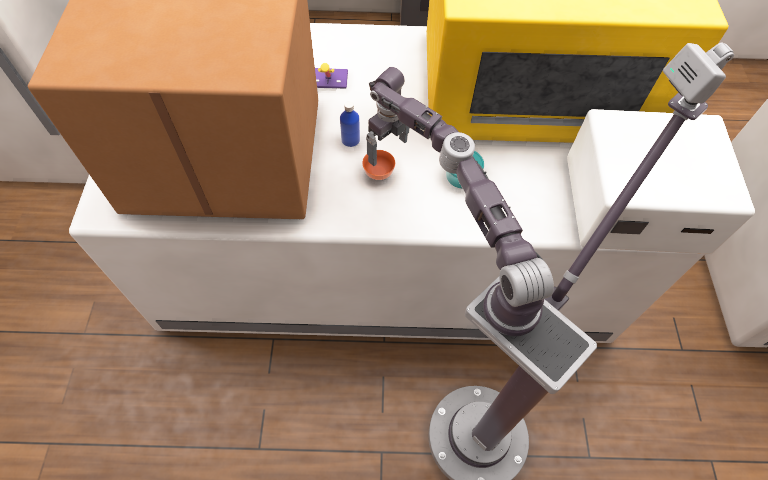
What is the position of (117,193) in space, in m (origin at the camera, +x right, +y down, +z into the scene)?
(-0.729, -0.127, 1.524)

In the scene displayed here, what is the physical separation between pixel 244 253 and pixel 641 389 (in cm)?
159.0

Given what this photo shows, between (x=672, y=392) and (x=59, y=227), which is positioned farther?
(x=59, y=227)

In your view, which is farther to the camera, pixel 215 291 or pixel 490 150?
pixel 215 291

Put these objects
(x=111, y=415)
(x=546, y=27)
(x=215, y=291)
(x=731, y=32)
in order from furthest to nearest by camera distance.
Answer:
(x=731, y=32), (x=111, y=415), (x=215, y=291), (x=546, y=27)

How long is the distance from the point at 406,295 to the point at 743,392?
55.17 inches

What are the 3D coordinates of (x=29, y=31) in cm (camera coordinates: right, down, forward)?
(-125.6, -73.9, 197.5)

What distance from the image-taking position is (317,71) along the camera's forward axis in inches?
75.69

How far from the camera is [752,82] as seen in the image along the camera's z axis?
303.7 cm

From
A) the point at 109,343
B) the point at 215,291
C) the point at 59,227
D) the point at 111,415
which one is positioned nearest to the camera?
the point at 215,291

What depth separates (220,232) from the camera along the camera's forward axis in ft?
5.243

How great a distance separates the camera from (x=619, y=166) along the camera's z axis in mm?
1468

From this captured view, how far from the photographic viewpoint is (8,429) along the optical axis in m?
2.037

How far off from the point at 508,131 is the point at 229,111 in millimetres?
892

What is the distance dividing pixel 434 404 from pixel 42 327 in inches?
62.67

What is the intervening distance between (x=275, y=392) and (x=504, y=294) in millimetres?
1267

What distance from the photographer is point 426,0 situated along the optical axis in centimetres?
295.1

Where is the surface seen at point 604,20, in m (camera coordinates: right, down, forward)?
(0.554, -0.552, 1.402)

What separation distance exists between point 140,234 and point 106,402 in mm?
870

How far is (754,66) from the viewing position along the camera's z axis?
122.12 inches

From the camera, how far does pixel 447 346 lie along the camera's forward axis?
7.321ft

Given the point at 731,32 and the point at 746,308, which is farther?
the point at 731,32

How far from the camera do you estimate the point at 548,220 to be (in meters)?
1.640
